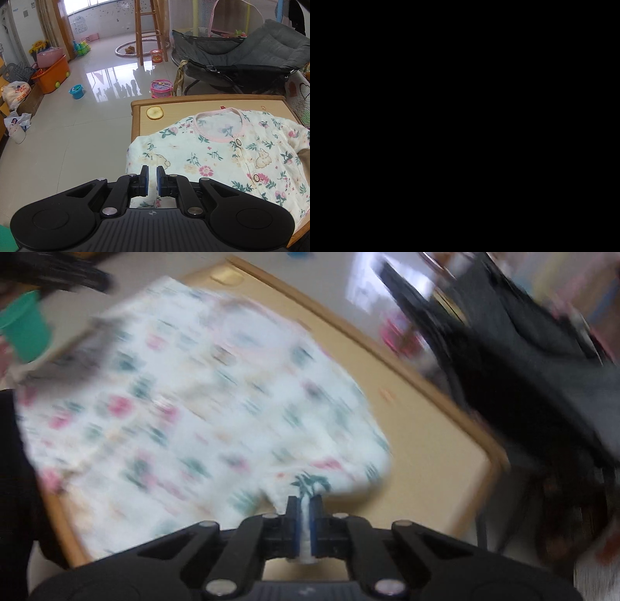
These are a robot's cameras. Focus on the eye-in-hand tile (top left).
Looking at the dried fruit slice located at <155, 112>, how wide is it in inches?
1.5
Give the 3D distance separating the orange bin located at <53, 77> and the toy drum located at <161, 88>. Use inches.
54.7
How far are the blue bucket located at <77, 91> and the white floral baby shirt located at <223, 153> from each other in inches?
52.4
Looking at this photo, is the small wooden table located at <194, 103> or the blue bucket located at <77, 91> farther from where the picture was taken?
blue bucket
